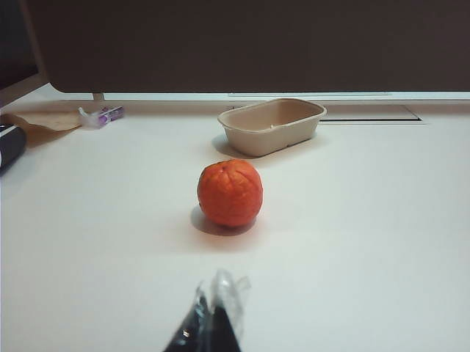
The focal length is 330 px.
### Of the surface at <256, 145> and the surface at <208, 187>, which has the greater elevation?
the surface at <208, 187>

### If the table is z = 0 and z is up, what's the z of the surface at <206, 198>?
47 mm

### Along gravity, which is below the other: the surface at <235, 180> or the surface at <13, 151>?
the surface at <13, 151>

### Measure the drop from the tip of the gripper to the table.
153 mm

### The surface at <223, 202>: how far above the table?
47 mm

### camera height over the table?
233 mm

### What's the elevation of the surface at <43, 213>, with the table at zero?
0 mm

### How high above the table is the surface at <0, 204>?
0 mm

